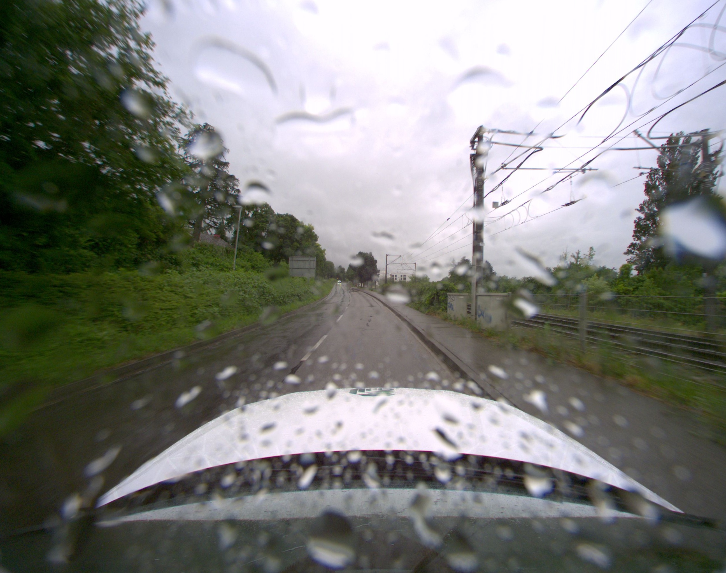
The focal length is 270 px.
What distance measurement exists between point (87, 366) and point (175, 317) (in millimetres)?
3592

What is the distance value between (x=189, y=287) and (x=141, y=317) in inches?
143

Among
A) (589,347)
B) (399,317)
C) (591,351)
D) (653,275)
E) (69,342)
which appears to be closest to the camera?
(591,351)

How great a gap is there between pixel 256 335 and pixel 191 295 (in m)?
3.09

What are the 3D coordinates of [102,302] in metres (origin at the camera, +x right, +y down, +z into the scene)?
(-6.76, 0.45, 6.91)

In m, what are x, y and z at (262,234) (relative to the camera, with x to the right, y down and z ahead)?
(-17.71, -8.43, 45.61)

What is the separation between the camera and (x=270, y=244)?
149ft

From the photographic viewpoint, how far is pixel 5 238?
448cm

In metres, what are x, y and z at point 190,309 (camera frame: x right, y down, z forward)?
(-5.78, 0.77, 8.83)

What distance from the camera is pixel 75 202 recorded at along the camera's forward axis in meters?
5.59

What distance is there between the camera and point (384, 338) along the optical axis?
803cm

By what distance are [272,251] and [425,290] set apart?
33344 millimetres

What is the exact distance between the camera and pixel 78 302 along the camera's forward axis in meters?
6.57

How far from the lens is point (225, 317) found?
996 cm

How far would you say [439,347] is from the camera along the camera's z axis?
6.17 metres

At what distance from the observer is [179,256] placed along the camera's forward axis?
1743 centimetres

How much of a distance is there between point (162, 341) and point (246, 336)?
347 centimetres

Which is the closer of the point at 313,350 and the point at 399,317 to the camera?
the point at 313,350

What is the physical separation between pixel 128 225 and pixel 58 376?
3.68 meters

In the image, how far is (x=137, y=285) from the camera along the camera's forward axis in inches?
339

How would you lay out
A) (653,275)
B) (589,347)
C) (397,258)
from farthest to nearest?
(397,258) → (653,275) → (589,347)

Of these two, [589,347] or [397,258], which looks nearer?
[589,347]

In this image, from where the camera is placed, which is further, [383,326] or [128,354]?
[383,326]
